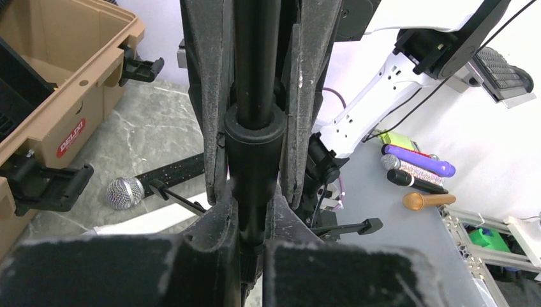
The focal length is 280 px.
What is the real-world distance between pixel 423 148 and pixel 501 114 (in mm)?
285

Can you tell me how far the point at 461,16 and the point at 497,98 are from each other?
369 millimetres

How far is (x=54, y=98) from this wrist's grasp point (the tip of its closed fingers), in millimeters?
308

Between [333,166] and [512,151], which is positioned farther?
[512,151]

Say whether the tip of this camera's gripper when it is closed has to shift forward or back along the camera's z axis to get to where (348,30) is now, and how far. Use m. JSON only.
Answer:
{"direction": "forward", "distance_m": 0.081}

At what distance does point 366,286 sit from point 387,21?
313 millimetres

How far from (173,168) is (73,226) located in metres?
0.167

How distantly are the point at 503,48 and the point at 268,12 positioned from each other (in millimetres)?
1027

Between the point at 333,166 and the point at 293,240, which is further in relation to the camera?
the point at 333,166

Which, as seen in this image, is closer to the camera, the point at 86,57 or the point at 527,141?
the point at 86,57

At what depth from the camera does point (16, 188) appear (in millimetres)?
268

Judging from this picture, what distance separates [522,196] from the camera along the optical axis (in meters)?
1.359

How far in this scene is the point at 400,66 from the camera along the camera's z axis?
41.9 centimetres

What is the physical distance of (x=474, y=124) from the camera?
1.070 metres

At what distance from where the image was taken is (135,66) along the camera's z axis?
1.580 feet

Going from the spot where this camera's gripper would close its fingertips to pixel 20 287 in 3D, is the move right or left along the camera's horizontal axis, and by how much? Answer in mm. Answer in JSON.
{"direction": "left", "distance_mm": 22}

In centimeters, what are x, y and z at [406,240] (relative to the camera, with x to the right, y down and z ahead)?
(32.7, 20.4, 65.6)

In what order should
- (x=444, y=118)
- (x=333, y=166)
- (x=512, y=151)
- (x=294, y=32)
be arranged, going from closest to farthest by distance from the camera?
1. (x=294, y=32)
2. (x=333, y=166)
3. (x=444, y=118)
4. (x=512, y=151)

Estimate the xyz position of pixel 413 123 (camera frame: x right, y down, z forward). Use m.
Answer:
(0.537, -0.117, 1.023)

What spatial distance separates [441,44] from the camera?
0.376 metres

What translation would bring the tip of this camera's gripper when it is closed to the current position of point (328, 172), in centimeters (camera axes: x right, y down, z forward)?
(11.6, 1.5, 36.9)

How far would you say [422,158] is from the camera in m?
0.833

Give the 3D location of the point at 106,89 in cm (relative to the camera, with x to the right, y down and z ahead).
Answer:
(-28.3, -11.3, 47.3)

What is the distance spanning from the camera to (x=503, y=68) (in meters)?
0.678

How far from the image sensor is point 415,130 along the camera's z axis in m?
1.044

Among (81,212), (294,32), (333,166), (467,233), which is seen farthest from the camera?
(467,233)

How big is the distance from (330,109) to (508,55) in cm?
54.2
